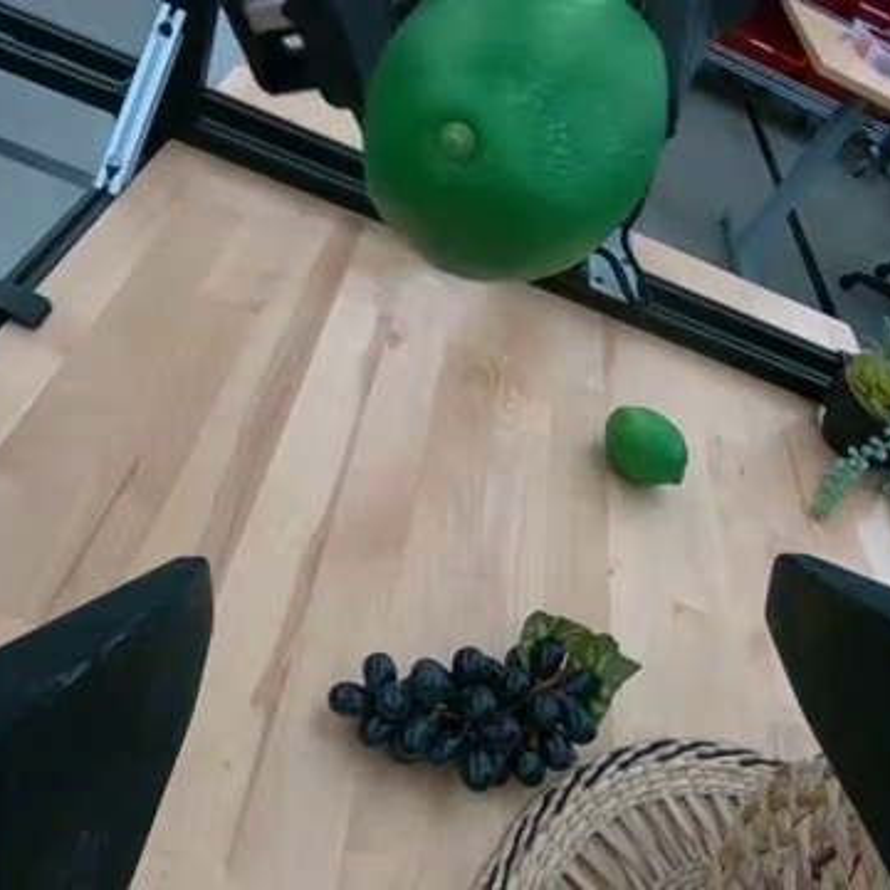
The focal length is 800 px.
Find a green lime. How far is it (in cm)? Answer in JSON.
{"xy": [515, 102], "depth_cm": 14.7}
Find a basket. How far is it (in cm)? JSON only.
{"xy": [681, 814], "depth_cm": 42.3}
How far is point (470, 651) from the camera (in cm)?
39.4
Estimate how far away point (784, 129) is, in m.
3.705
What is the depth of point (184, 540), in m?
0.432
